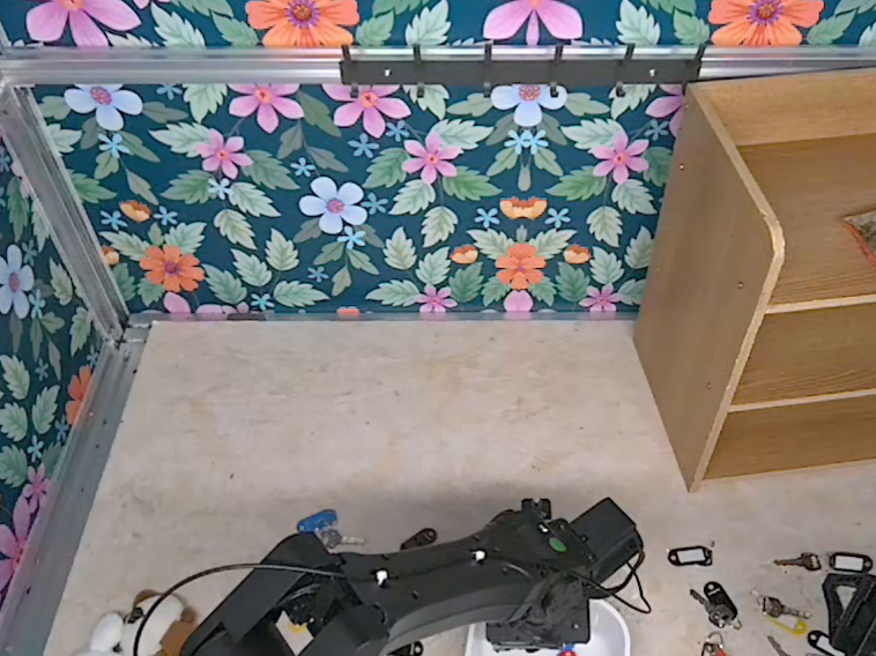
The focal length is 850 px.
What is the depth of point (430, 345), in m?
1.195
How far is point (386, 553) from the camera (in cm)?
56.4
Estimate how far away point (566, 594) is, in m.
0.677
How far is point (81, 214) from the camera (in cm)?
112.4
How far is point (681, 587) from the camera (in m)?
0.963
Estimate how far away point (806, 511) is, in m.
1.030
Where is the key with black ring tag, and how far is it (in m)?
(720, 610), 0.938 m
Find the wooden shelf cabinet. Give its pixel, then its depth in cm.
(764, 332), 82.3 cm
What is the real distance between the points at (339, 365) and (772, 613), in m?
0.637
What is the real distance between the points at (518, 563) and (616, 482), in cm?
44.5
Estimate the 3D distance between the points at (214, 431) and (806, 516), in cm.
75.4
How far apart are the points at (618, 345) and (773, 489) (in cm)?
29.8
